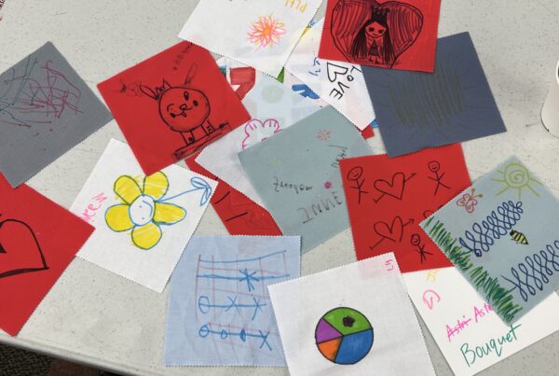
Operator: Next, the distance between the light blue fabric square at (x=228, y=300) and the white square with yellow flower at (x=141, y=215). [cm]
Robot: 15.6 cm.
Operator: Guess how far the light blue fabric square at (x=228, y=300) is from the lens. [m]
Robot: 1.016 m.
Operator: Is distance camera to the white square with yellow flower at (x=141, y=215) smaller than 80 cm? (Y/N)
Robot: N.
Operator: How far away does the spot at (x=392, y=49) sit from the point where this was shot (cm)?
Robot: 110.3 cm.
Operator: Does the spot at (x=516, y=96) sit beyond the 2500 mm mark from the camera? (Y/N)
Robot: N.
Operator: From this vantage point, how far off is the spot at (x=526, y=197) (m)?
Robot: 1.024 m.
